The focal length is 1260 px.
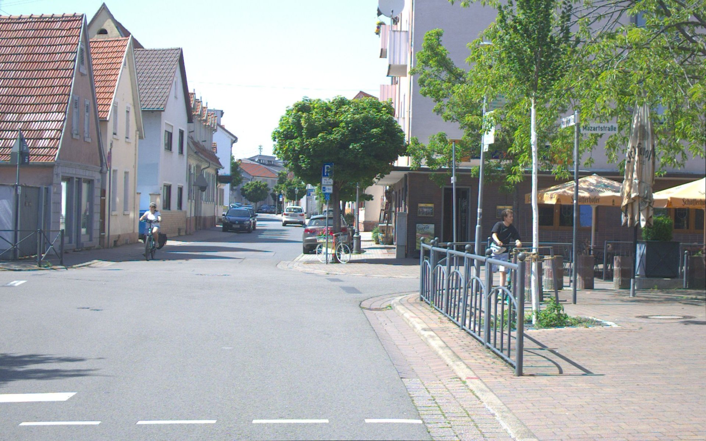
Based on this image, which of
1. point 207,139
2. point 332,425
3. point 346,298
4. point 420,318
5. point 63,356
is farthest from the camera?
point 207,139

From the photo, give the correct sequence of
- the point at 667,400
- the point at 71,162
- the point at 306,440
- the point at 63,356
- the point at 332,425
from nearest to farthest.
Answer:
the point at 306,440 → the point at 332,425 → the point at 667,400 → the point at 63,356 → the point at 71,162

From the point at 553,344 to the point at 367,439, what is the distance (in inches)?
228

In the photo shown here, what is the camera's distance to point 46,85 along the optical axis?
39379mm

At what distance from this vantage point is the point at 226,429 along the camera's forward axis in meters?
8.35

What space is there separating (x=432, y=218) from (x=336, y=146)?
501cm

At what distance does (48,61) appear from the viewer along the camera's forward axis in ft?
131

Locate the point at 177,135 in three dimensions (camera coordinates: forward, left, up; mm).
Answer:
(58288, 7994, 3728)

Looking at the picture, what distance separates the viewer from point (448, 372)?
38.3 ft

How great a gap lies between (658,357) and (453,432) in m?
4.33

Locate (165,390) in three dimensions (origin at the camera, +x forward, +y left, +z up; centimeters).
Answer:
(1017, 149, -140)

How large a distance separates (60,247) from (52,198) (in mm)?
1791

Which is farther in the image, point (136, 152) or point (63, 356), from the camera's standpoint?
point (136, 152)

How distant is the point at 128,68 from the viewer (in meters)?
46.5

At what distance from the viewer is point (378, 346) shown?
45.0 ft

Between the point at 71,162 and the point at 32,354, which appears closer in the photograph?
the point at 32,354

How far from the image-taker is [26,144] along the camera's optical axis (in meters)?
33.4

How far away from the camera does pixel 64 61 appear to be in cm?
3985

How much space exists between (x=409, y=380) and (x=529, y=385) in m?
1.08

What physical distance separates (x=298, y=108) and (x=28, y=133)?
27.0 feet

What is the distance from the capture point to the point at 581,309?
17.9 m

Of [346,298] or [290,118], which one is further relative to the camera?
[290,118]

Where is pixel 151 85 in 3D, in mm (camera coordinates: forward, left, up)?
(49550, 7821, 5103)
